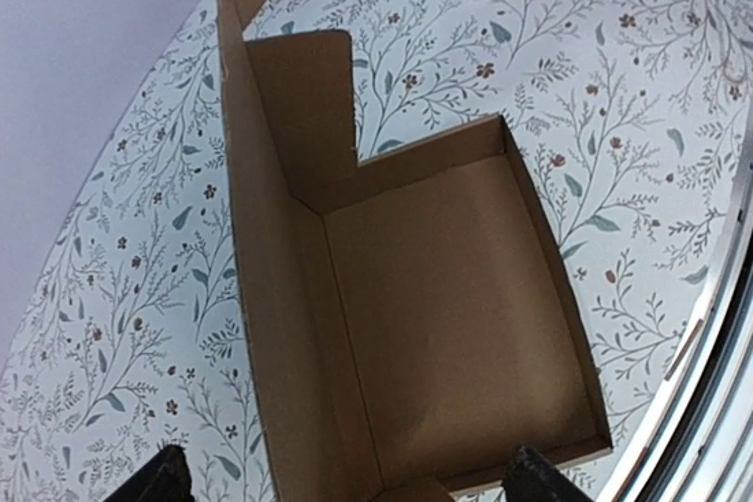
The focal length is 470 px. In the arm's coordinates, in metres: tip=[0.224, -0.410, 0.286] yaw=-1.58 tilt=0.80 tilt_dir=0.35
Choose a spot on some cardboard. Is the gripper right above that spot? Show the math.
Cardboard: at (419, 344)
Going straight down, the gripper lands at: (470, 402)
Error right in the image: about -0.040 m
Error up in the image: about 0.050 m
Image right, in the arm's axes = (cos(yaw), sin(yaw)) = (cos(-1.58), sin(-1.58)) = (-0.009, -1.000)
Image up, in the arm's axes = (-sin(yaw), cos(yaw)) = (1.000, -0.009)
Move = error right * image right + error up * image up = -0.040 * (-0.009, -1.000) + 0.050 * (1.000, -0.009) = (0.050, 0.040) m
Goal = tip + move = (0.224, -0.410) + (0.050, 0.040) = (0.274, -0.370) m
Length of the move = sqrt(0.050^2 + 0.040^2) = 0.064 m
Lined up (within 0.02 m)? 0.064 >= 0.02, so no
